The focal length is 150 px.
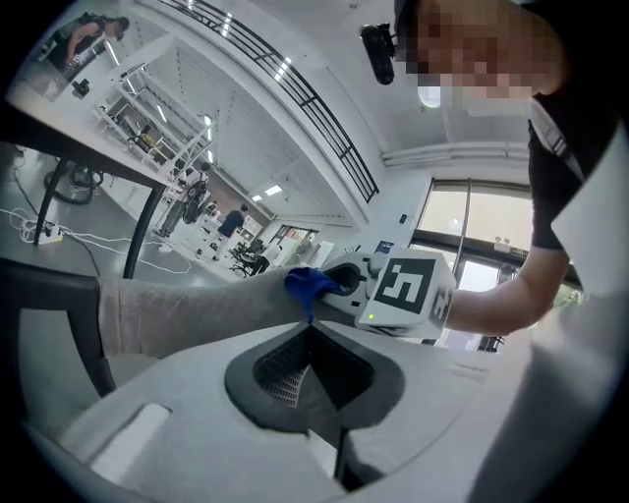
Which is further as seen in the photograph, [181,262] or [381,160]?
[381,160]

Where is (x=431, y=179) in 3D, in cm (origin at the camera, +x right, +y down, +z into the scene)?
(310.9, -183.2, 302.9)

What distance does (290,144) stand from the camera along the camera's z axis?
216.6cm

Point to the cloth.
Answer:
(311, 286)

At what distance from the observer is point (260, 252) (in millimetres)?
4463

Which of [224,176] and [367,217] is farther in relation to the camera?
[224,176]

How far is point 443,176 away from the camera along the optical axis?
9.250 feet

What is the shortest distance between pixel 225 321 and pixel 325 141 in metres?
2.878

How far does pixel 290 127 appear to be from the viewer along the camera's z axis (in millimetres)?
1939

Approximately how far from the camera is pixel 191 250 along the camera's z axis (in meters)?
2.745

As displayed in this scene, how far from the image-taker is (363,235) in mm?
3190

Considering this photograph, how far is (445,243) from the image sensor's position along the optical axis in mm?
2135

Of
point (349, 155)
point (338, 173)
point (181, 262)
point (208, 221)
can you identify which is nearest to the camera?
point (181, 262)

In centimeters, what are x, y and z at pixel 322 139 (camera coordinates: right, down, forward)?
(18.4, -190.3, 220.2)

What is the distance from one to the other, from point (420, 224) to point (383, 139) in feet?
8.839

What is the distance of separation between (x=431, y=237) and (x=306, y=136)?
2.897 m

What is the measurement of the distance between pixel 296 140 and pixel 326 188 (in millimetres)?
1009

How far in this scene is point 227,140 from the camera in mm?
3424
